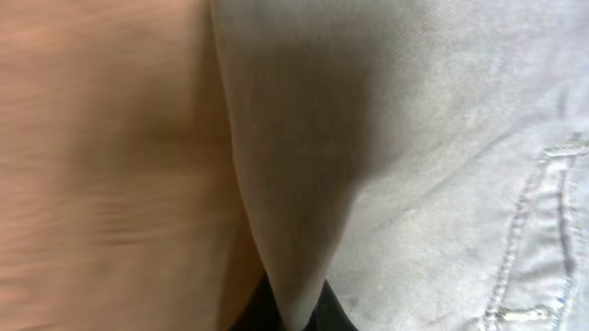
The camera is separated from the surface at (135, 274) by 14 cm.
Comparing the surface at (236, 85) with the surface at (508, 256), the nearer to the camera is the surface at (236, 85).
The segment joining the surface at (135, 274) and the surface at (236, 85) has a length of 10 cm.
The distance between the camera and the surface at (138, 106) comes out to 13 cm.
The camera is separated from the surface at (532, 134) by 14 cm.
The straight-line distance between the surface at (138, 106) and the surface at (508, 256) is 19 cm.
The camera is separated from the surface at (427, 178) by 14 cm.
